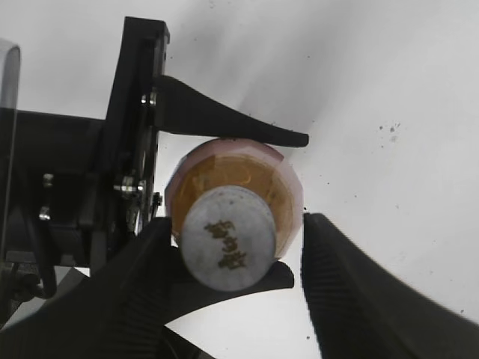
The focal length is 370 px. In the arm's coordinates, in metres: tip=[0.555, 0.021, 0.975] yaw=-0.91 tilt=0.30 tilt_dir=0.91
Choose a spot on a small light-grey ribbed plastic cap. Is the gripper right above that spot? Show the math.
Small light-grey ribbed plastic cap: at (228, 236)
Where the gripper would land: (237, 243)
Error right in the picture ≈ -0.002 m
Error up in the picture ≈ 0.008 m
Picture right, in the arm's axes = (cos(yaw), sin(yaw)) = (cos(-0.91), sin(-0.91)) = (0.614, -0.790)
Picture up, in the arm's axes = (-sin(yaw), cos(yaw)) = (0.790, 0.614)
Move = error right × picture right + error up × picture up = -0.002 × (0.614, -0.790) + 0.008 × (0.790, 0.614) = (0.005, 0.006) m
New position = tip + move = (0.555, 0.021) + (0.005, 0.006) = (0.560, 0.027) m
Length of the move = √(0.005² + 0.006²) = 0.008 m
Lined up (within 0.02 m)? 0.008 < 0.02, so yes
